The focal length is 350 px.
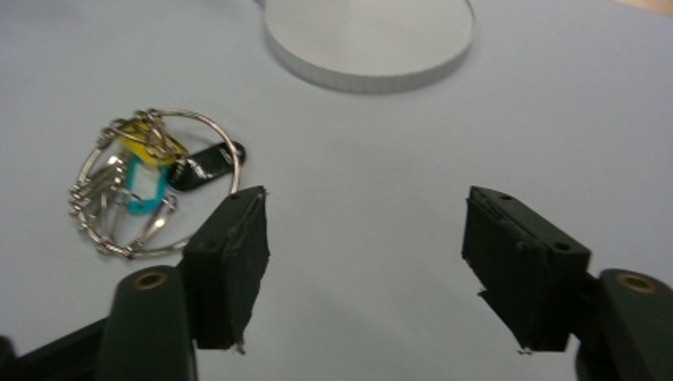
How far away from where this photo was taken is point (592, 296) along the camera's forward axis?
0.066 m

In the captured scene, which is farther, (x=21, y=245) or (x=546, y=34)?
(x=546, y=34)

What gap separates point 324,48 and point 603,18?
248 mm

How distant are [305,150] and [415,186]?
0.071 meters

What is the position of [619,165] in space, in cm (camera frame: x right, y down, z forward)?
(17.7, -1.5, 21.3)

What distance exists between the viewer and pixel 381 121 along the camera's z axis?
23.0 centimetres

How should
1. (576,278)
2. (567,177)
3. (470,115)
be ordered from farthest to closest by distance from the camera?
(470,115), (567,177), (576,278)

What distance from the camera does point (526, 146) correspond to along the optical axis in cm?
22.0

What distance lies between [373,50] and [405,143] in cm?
8.0

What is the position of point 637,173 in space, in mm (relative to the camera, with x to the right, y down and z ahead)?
(185, -10, 210)

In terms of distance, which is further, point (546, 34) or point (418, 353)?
point (546, 34)

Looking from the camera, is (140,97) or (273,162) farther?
(140,97)

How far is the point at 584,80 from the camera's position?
25.4 cm

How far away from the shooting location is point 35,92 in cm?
24.4

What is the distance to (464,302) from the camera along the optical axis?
0.552 ft

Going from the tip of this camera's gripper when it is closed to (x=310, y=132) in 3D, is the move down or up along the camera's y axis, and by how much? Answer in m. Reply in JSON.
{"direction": "up", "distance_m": 0.044}

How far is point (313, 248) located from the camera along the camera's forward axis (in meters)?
0.183

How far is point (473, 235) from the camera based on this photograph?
0.092m

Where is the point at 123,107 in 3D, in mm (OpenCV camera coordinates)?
(-147, -57, 237)

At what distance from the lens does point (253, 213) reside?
85 millimetres

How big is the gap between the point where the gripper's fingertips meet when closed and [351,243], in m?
0.075

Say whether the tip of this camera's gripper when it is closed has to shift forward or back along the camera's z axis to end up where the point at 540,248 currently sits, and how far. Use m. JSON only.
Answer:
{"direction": "back", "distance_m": 0.044}

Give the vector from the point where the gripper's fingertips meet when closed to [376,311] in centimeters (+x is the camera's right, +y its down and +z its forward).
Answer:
(1.1, 5.2, 5.3)

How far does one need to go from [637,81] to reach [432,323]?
0.802ft

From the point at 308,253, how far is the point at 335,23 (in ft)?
0.610

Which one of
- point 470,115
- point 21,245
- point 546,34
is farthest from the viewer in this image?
point 546,34

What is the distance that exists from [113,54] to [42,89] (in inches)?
2.14
